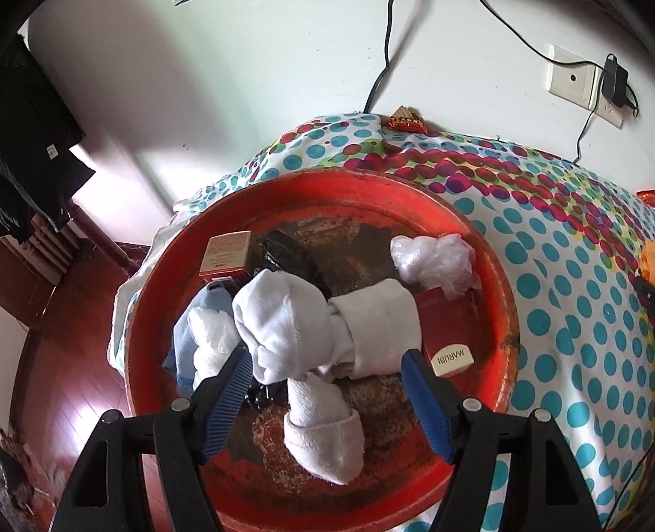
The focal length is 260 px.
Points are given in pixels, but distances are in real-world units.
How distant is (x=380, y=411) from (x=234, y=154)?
0.575 meters

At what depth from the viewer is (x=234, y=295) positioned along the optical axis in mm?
199

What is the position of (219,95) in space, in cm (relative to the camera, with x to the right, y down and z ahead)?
(-21.1, -34.1, 41.0)

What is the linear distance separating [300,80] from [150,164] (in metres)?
0.557

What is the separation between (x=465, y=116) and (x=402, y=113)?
0.105m

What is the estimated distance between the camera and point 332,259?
24.6cm

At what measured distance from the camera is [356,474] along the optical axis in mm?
118

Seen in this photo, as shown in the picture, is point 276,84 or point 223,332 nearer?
point 223,332

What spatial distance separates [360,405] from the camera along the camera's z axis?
167mm

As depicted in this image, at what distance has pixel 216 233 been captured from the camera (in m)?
0.279

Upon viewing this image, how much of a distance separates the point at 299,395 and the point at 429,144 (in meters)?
0.366

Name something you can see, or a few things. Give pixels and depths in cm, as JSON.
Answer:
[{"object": "red tray", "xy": [493, 284], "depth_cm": 16.7}]

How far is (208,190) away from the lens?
2.046 feet

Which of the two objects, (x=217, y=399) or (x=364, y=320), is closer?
(x=217, y=399)

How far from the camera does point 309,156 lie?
0.331 m

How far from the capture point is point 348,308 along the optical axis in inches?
6.34

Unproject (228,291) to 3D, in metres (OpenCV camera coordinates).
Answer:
(-0.079, 0.020, 0.199)

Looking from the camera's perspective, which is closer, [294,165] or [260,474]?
[260,474]
